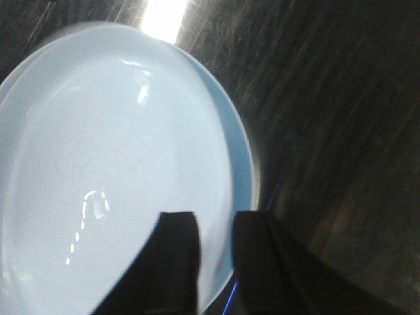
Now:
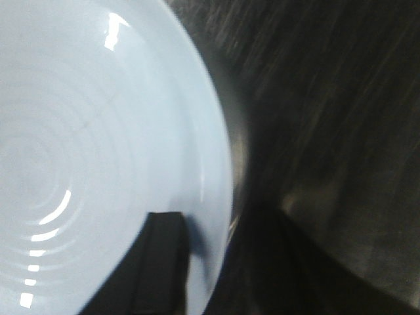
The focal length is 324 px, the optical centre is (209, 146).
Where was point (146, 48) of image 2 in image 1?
[200, 103]
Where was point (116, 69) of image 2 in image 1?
[179, 115]
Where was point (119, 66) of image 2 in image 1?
[181, 113]
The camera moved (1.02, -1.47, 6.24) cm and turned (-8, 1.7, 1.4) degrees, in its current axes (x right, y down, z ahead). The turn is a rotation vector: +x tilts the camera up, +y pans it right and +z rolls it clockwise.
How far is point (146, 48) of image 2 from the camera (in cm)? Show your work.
Match in image 1: (200, 103)
Lens distortion: small
With the camera's turn undone = (200, 103) rotated by (8, -1.7, -1.4) degrees = (188, 56)
Disparity in x = 188 − 146 = 42 px
Pixels from centre = 188 − 209 = -21 px
Depth = (focal length × move right − pixels from centre × move ahead) ÷ disparity = (324 × 1.02 − (-21) × 6.24) ÷ 42 = (330.48 − (-131.04)) ÷ 42 = 461.52 ÷ 42 = 11.0 cm
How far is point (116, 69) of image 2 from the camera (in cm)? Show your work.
Match in image 1: (179, 115)
Lens distortion: small
With the camera's turn undone = (179, 115) rotated by (8, -1.7, -1.4) degrees = (167, 69)
Disparity in x = 167 − 116 = 51 px
Pixels from centre = 167 − 209 = -42 px
Depth = (focal length × move right − pixels from centre × move ahead) ÷ disparity = (324 × 1.02 − (-42) × 6.24) ÷ 51 = (330.48 − (-262.08)) ÷ 51 = 592.56 ÷ 51 = 11.6 cm
